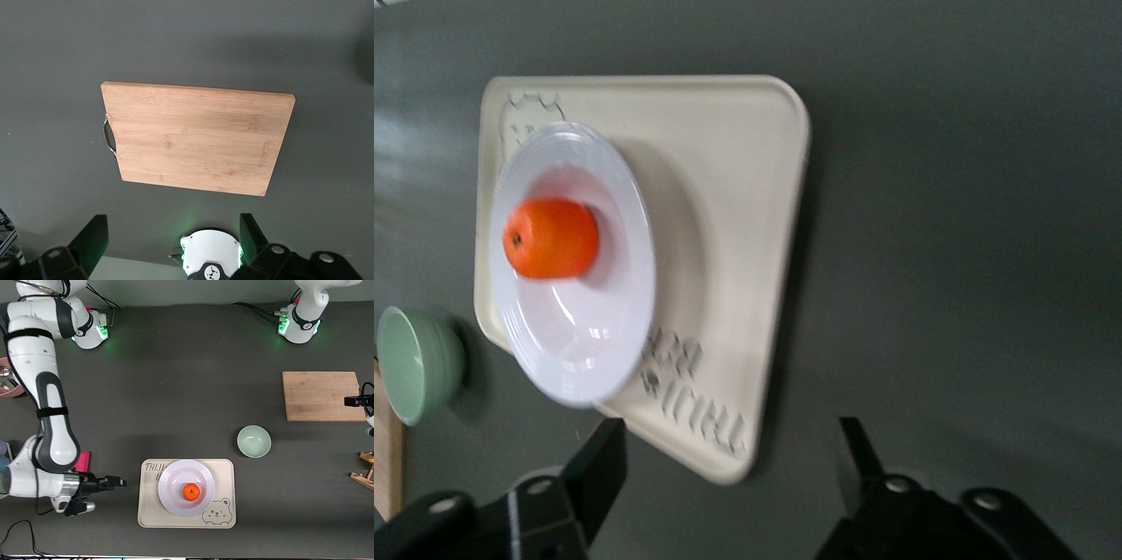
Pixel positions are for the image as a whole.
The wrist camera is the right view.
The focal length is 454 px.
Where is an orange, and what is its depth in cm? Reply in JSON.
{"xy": [551, 237], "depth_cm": 33.9}
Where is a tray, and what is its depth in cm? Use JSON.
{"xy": [726, 234], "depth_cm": 30.1}
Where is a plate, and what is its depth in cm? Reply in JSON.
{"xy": [596, 340], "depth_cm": 39.5}
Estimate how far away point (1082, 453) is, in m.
0.198
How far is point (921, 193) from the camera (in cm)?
23.0
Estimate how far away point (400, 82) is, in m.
0.607
